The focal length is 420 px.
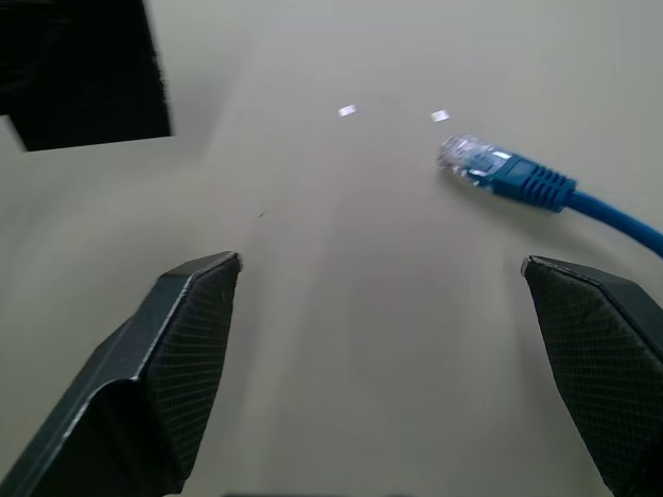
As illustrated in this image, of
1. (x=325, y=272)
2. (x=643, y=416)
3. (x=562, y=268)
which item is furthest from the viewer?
(x=325, y=272)

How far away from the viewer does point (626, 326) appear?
6.4 centimetres

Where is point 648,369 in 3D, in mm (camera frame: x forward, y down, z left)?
(60, 17, -46)

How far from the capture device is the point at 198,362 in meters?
0.074

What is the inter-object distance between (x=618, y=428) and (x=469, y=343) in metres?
0.037

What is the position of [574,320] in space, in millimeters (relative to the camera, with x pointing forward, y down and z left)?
(78, 13, -45)

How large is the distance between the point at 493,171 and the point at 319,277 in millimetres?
58

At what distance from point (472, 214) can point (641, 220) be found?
0.137ft

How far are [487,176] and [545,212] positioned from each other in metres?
0.019

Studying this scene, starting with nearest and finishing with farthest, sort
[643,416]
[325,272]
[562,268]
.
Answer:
[643,416] < [562,268] < [325,272]

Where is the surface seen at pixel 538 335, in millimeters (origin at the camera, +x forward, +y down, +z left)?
(99, 21, -49)

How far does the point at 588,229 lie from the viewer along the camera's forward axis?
0.112m

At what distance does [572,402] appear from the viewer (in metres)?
0.078

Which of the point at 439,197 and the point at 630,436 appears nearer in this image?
the point at 630,436

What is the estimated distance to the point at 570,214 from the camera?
0.377 feet

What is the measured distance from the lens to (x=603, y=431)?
69 millimetres

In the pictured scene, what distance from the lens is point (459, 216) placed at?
4.74 inches

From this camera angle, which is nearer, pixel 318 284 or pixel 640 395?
pixel 640 395

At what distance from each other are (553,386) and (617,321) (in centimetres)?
3.1

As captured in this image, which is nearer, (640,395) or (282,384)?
(640,395)

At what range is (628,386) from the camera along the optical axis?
0.063 metres

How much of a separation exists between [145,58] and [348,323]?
0.258 feet

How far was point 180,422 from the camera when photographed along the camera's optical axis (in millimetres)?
66
